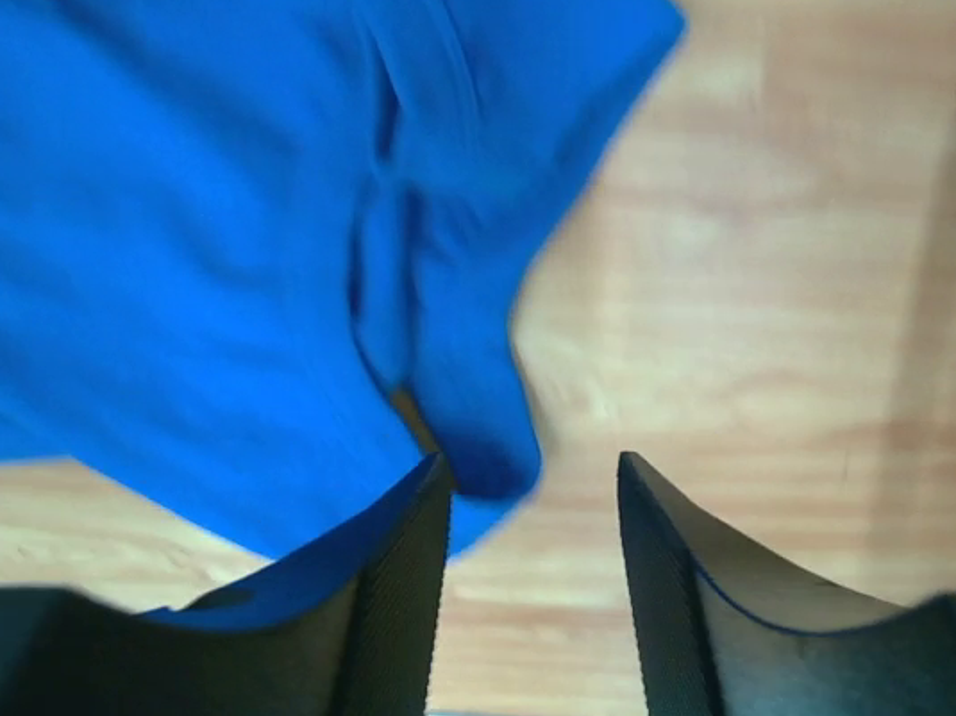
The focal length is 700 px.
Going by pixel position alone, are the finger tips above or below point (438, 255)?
Below
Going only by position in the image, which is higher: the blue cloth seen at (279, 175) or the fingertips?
The blue cloth seen at (279, 175)
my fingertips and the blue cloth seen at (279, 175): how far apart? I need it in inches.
Around 6.4 in
